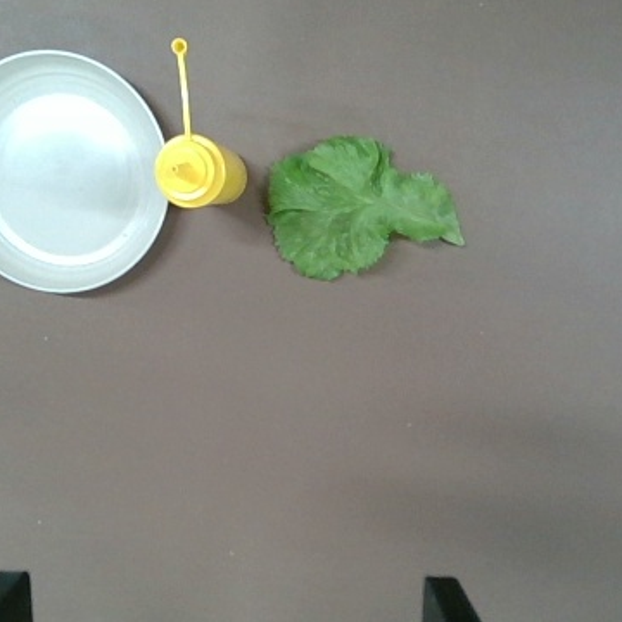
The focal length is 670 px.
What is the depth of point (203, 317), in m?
0.60
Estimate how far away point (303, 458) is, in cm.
62.8
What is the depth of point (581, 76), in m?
0.55
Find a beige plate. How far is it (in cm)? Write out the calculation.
Location: (54, 168)
Edges: (45, 50), (59, 293)
Size in pixels = sqrt((59 - 45)^2 + (293 - 50)^2) = 243 px
Physical size ≈ 20.0 cm
Distance from the camera = focal length * physical size / size in pixels = 670 * 20.0 / 243 = 55.1 cm
